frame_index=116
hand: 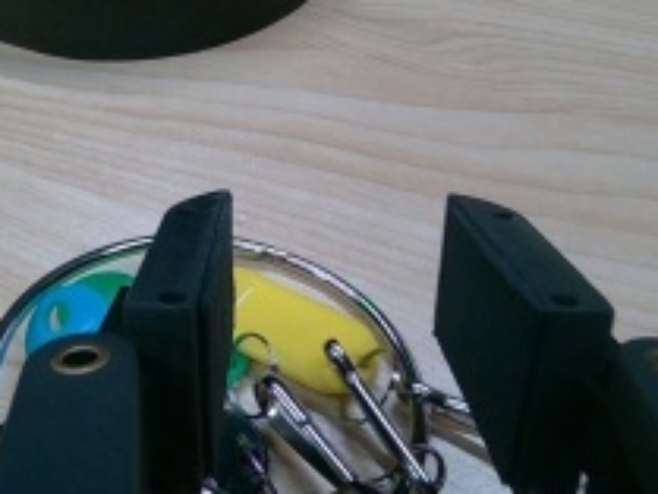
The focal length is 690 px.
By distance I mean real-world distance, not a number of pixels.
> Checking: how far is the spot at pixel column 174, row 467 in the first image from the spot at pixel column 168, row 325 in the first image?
0.017 m
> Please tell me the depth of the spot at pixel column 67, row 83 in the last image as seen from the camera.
0.213 m
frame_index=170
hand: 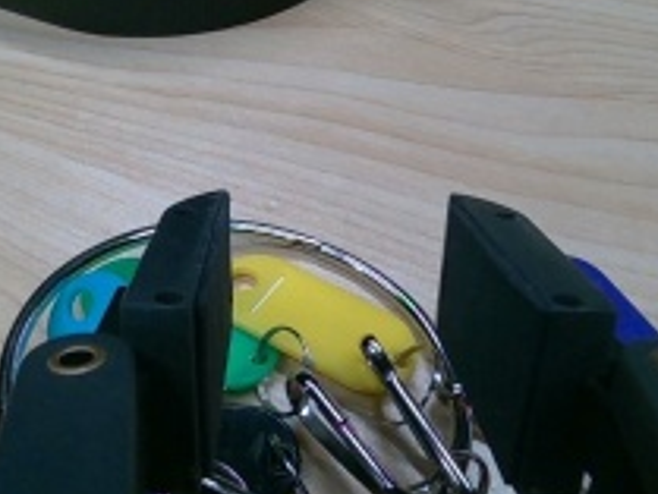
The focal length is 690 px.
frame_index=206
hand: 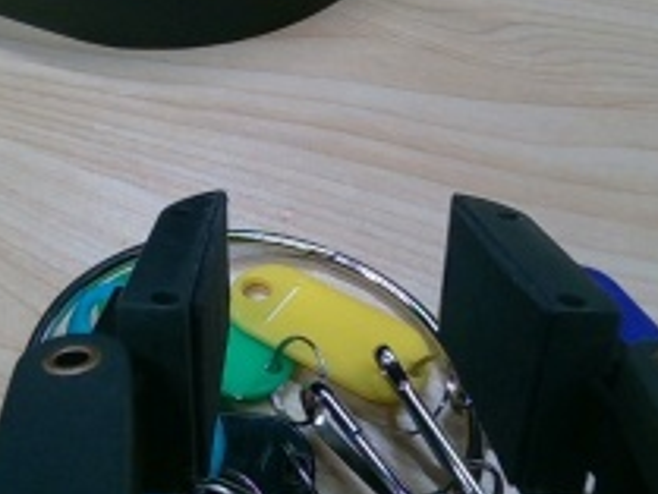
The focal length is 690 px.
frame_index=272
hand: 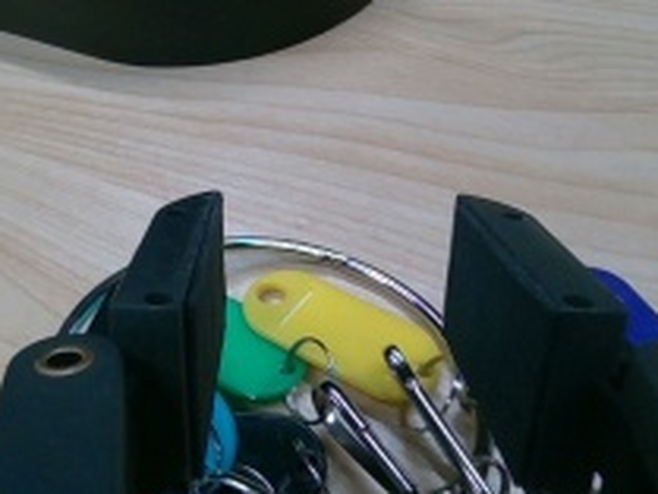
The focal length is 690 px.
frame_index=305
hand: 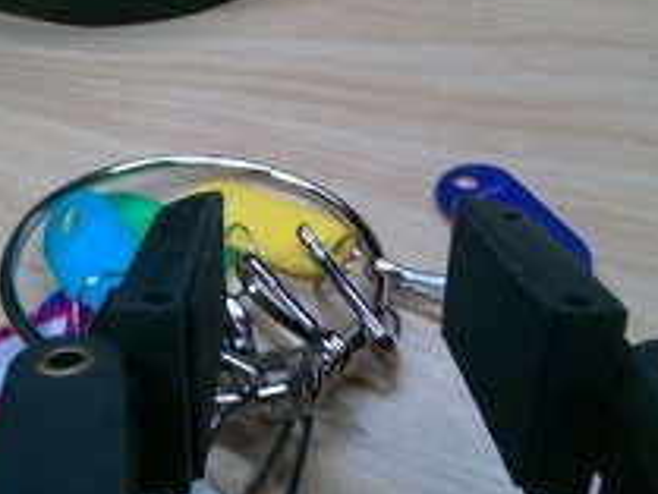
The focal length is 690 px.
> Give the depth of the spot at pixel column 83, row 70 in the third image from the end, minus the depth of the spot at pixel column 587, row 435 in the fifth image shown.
0.132 m
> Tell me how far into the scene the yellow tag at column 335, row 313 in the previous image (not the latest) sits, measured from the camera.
0.156 m
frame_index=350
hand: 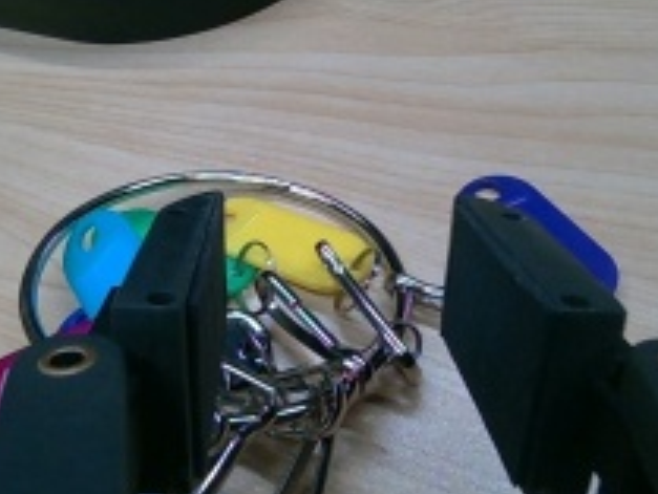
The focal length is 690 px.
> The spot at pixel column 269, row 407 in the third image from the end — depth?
0.146 m
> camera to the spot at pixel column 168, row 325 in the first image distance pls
0.072 m
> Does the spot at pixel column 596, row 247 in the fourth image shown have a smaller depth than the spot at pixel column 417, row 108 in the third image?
Yes
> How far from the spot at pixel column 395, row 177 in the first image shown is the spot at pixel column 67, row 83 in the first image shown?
0.110 m
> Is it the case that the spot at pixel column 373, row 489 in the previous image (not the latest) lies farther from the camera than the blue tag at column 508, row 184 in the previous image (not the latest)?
No
